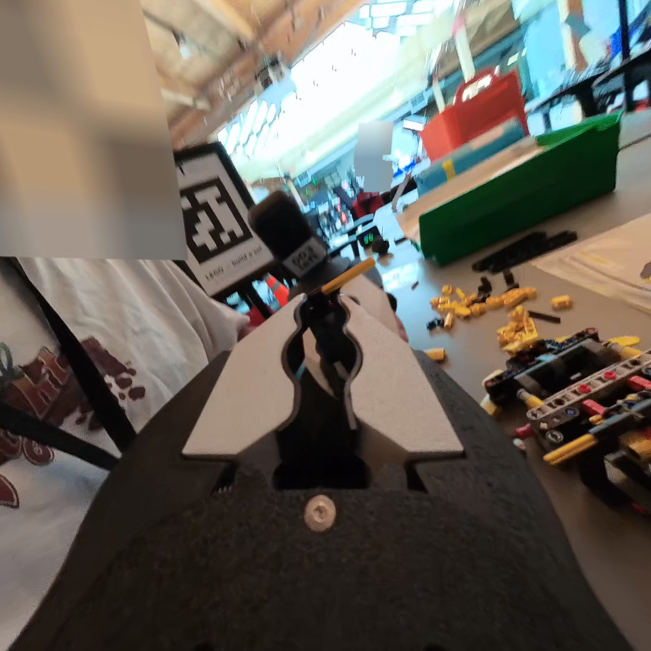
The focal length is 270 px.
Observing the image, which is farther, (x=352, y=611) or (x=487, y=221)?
(x=487, y=221)

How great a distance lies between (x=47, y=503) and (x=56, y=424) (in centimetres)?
5.2

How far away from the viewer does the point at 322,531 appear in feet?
0.165

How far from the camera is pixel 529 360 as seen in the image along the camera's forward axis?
0.658 ft

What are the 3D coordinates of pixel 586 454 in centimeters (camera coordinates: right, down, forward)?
(12.7, 6.3, 13.3)

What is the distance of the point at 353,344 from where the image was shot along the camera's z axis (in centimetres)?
10.0

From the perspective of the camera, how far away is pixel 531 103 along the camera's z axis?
4356mm

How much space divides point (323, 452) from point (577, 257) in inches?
14.02

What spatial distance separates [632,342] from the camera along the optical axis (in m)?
0.190

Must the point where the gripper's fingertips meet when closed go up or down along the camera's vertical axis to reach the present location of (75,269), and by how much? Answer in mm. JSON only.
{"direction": "up", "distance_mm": 40}

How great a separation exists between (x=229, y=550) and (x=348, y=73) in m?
6.314

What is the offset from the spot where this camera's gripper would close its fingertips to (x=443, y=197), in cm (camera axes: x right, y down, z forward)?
(26.1, -26.8, 45.0)

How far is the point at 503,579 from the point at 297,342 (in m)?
0.079

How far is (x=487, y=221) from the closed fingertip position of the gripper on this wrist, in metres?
0.424

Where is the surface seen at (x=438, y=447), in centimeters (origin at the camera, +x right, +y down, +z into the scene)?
(2.7, 2.9, 6.4)

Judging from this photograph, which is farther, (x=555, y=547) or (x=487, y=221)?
(x=487, y=221)

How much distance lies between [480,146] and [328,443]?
1.232m

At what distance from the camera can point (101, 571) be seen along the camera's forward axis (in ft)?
0.151

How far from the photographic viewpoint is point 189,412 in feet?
0.240

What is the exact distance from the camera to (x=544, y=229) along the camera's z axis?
419 millimetres

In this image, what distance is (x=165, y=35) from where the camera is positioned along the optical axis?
3.285 metres

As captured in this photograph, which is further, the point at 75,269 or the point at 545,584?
the point at 75,269

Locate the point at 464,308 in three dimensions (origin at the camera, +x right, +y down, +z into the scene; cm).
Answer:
(17.0, -2.1, 33.5)

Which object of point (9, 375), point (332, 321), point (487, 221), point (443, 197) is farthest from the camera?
point (443, 197)

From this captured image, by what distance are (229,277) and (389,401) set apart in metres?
0.627

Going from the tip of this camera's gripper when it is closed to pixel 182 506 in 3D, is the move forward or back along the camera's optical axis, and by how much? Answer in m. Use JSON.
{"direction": "back", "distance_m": 0.098}

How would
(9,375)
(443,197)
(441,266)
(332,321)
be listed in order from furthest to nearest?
(443,197), (441,266), (9,375), (332,321)
